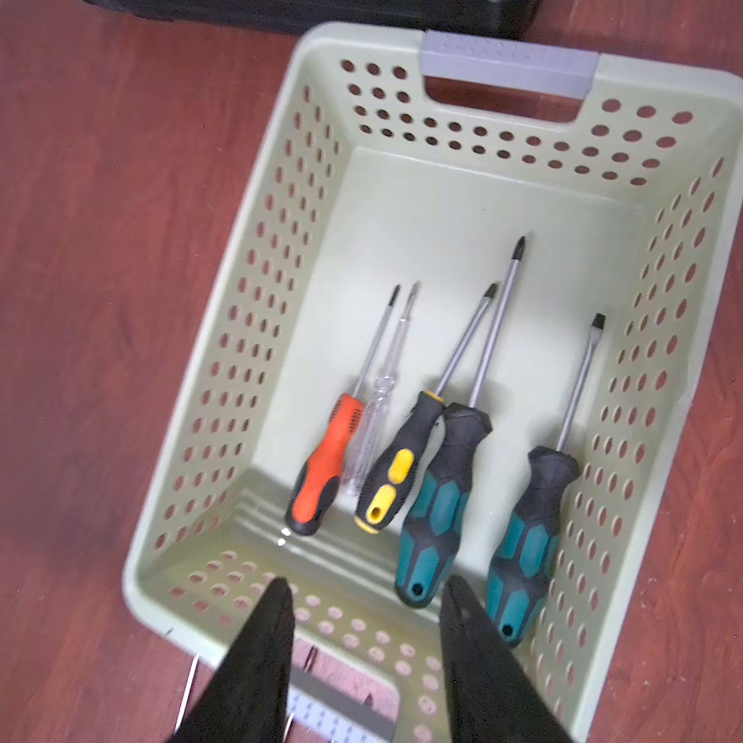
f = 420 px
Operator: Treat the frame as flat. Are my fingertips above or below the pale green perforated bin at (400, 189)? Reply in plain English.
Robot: The fingertips appear below the pale green perforated bin at (400, 189) in the frame.
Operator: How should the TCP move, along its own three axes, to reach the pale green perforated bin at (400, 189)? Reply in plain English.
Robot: Move 1.4 cm to the right, 6.3 cm up and 23.8 cm forward.
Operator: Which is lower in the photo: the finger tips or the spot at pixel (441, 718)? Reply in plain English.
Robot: In the photo, the spot at pixel (441, 718) appears lower than the finger tips.
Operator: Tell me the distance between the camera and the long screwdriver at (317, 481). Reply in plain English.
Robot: Approximately 24.8 cm.
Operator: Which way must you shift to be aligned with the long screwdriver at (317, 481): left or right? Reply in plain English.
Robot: Left, that's it.
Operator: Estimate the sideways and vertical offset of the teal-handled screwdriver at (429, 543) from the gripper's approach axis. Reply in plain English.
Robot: The alignment correction needed for the teal-handled screwdriver at (429, 543) in the tool frame is 2.7 cm to the right and 9.1 cm down.
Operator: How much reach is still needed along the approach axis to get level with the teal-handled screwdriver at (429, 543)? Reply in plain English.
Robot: Roughly 9.9 cm.
